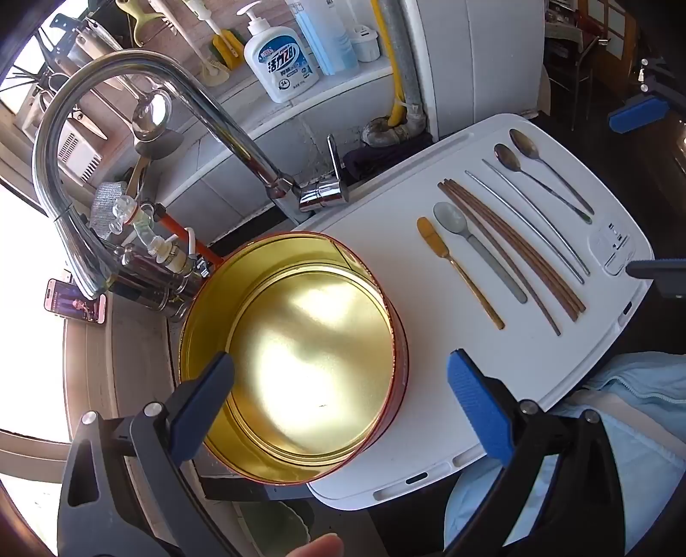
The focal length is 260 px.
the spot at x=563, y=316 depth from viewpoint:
22cm
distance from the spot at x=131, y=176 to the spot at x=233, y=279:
38cm
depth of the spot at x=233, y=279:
33cm
